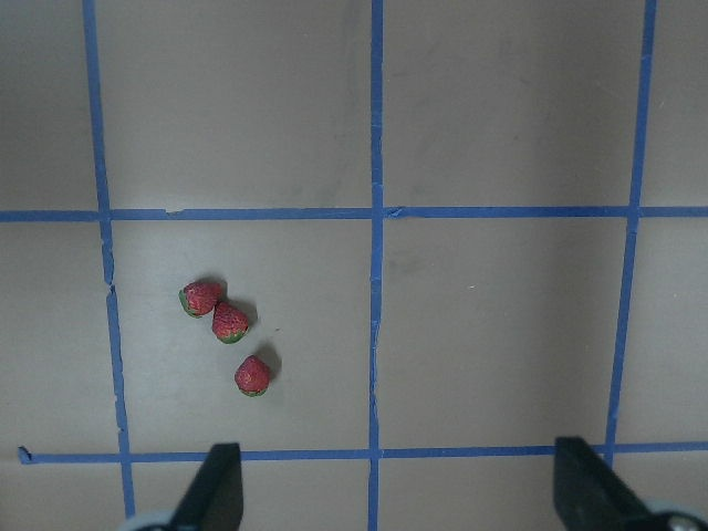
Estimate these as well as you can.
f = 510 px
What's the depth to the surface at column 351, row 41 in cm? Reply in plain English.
Along the camera's viewing axis, the surface at column 351, row 41 is 43.9 cm out.

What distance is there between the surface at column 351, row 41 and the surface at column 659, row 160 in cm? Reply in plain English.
The surface at column 659, row 160 lies at a distance from the surface at column 351, row 41 of about 29.7 cm.

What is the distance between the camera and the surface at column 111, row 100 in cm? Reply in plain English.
The picture puts the surface at column 111, row 100 at a depth of 44.2 cm.

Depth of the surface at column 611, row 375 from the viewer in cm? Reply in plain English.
The surface at column 611, row 375 appears at a camera distance of 49.9 cm.

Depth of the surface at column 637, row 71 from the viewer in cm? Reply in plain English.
The surface at column 637, row 71 appears at a camera distance of 45.0 cm.

